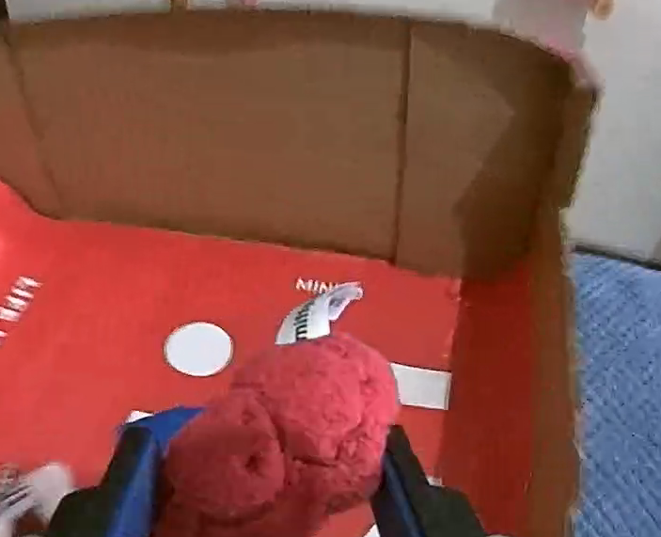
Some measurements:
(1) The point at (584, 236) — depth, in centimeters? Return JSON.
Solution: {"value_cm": 134.3}
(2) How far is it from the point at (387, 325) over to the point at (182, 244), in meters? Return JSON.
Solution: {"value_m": 0.126}
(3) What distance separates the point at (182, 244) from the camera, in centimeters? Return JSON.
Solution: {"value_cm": 32.2}
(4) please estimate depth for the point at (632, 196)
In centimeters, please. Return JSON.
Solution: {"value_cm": 122.0}
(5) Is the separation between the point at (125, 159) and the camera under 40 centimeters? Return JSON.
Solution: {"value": true}
